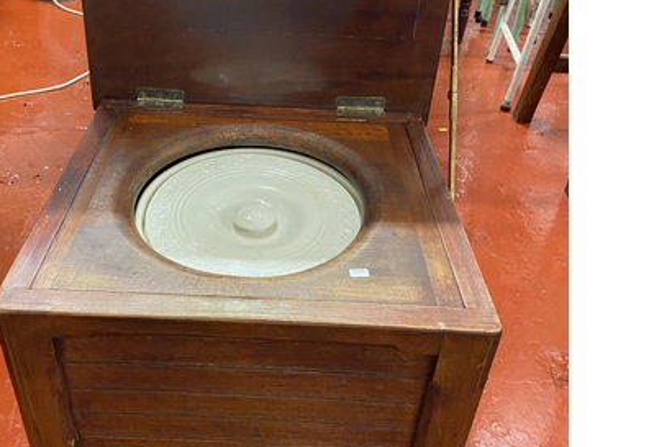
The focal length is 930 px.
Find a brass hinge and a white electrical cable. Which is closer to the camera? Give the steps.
Brass hinge: pixel (361, 105), depth ~ 98.6 cm
White electrical cable: pixel (20, 94), depth ~ 148.9 cm
Depths: 98.6 < 148.9
Closer: brass hinge
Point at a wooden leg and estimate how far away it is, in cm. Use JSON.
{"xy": [544, 59], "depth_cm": 142.0}
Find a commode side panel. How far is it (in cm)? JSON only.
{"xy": [243, 403], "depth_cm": 83.2}
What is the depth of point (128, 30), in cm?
96.8
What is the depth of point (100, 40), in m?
0.972
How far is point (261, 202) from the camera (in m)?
0.922
